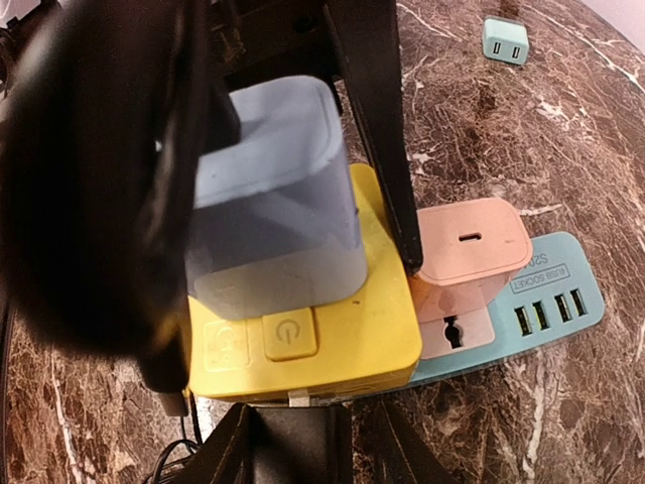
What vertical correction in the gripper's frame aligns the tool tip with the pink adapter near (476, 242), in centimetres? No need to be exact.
It's 4 centimetres up.

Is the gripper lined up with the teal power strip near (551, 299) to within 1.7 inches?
No

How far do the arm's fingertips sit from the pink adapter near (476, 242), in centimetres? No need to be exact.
Distance is 7 centimetres.

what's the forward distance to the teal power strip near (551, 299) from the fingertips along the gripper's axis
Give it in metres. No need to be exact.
Still 0.04 metres.

